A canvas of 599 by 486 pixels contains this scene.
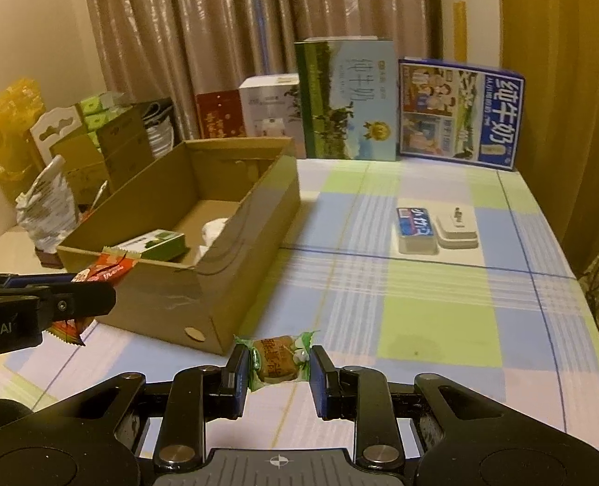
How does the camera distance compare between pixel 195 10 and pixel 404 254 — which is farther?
pixel 195 10

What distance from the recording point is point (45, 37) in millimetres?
1302

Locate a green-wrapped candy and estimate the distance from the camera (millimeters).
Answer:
(276,360), 127 millimeters

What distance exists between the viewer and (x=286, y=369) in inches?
4.92

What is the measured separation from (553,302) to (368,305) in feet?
0.893

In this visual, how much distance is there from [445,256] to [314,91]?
43.4cm

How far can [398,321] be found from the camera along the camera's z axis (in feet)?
1.303

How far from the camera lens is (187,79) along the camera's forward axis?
1.636 meters

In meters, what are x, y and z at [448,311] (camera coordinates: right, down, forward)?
(0.188, 0.083, 0.401)

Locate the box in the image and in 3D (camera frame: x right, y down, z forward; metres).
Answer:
(233, 269), at (-0.072, 0.029, 0.375)

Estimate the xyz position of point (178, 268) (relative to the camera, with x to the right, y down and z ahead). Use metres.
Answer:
(-0.109, 0.022, 0.300)

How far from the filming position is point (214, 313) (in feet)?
1.117

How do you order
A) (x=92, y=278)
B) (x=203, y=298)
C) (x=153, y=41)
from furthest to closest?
(x=153, y=41) → (x=203, y=298) → (x=92, y=278)

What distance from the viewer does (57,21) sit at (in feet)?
4.380

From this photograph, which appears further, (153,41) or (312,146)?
(153,41)

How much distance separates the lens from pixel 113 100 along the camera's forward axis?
4.510 feet

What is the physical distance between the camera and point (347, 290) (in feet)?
1.475

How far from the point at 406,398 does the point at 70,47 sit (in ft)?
7.662

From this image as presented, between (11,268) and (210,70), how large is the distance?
1.334 meters
